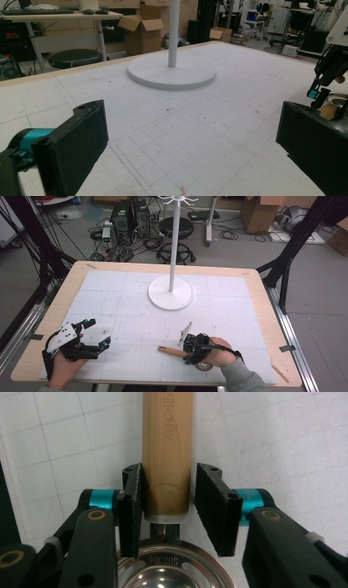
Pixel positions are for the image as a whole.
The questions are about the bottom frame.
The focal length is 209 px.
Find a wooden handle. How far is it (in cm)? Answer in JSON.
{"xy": [167, 420], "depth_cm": 8.6}
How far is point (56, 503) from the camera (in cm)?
11.3
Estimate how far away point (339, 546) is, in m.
0.106
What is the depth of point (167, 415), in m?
0.086
